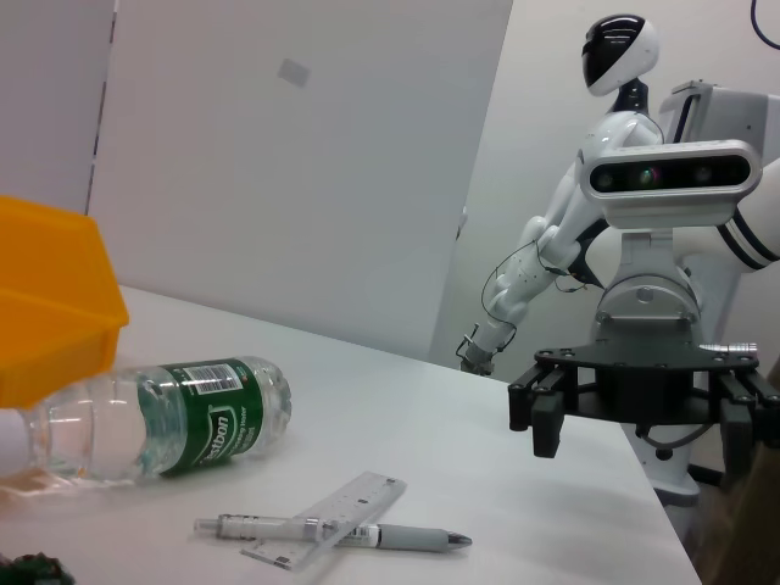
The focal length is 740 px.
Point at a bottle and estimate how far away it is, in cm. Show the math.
Pixel: (131, 423)
Opposite edges: (138, 368), (149, 475)
Span in the image = √((149 − 138)² + (475 − 368)²) = 108 px
Actual span ≈ 5.8 cm
Distance = focal length × actual span ÷ span in the image = 740 × 5.8 ÷ 108 = 39.7 cm
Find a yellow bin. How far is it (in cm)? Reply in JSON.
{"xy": [63, 313], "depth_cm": 49.2}
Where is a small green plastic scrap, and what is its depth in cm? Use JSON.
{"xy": [26, 566], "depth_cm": 28.5}
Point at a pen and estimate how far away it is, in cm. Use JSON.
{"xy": [228, 527], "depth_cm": 37.2}
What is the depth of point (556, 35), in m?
2.396
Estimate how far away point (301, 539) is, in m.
0.379
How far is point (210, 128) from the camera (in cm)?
79.7
